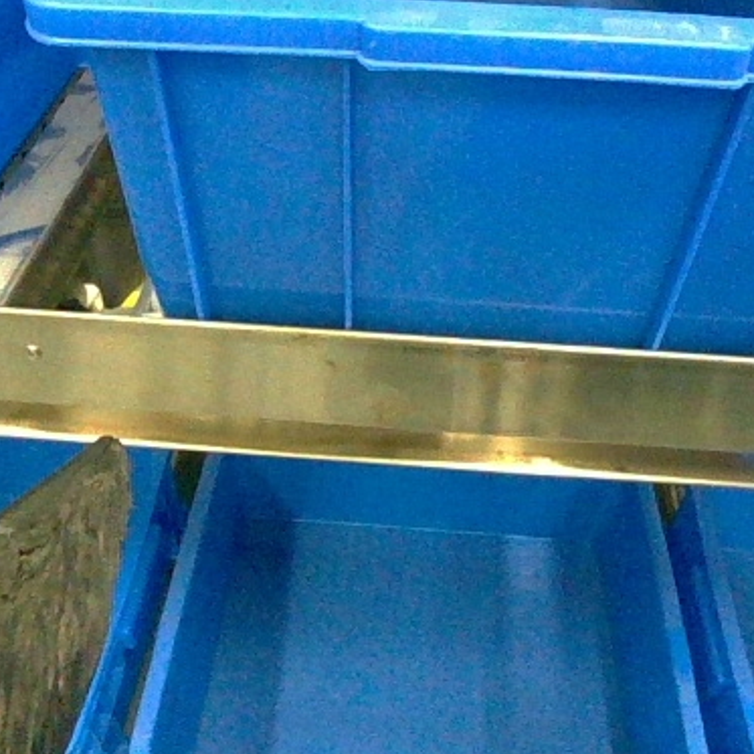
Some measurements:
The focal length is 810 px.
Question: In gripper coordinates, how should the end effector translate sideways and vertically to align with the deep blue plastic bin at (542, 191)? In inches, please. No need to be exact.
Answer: 2 in to the right / 2 in down.

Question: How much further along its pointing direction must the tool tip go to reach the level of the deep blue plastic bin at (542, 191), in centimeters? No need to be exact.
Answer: 21 cm.

